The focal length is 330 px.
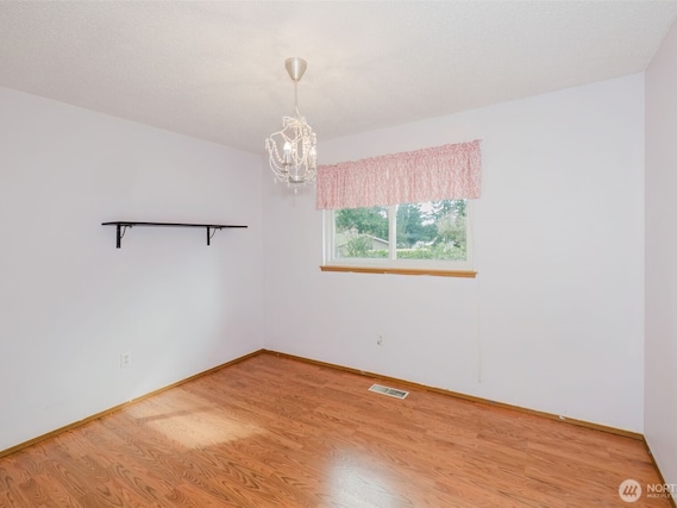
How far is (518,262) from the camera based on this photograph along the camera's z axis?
256 cm

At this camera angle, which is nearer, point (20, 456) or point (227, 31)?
point (227, 31)

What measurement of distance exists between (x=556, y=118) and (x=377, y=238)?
179 cm

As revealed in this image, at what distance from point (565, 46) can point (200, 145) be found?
321 centimetres

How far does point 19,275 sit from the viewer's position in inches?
91.1

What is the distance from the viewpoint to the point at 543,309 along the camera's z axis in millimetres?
2460

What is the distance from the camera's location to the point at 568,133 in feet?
7.68

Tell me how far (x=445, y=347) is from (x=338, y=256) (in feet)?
4.87

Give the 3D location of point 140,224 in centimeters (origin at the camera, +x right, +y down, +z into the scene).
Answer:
(-164, -25, 277)

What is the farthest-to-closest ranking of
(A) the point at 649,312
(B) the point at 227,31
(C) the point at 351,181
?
1. (C) the point at 351,181
2. (A) the point at 649,312
3. (B) the point at 227,31

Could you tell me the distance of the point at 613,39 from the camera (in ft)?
5.72

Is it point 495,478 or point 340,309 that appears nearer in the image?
point 495,478

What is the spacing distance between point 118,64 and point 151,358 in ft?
7.89

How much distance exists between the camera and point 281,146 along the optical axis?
3660mm

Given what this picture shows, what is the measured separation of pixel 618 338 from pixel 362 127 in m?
2.69

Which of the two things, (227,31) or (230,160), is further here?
(230,160)

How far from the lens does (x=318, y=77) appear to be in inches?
84.4

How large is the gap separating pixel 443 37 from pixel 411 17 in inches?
10.1

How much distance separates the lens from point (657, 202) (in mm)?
1880

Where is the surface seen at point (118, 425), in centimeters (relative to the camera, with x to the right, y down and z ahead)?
(-170, 133, 257)

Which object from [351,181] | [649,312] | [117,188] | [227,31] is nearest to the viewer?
[227,31]

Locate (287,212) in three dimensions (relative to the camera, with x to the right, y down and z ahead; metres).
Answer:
(-0.60, -0.50, 3.93)

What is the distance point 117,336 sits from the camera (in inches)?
112
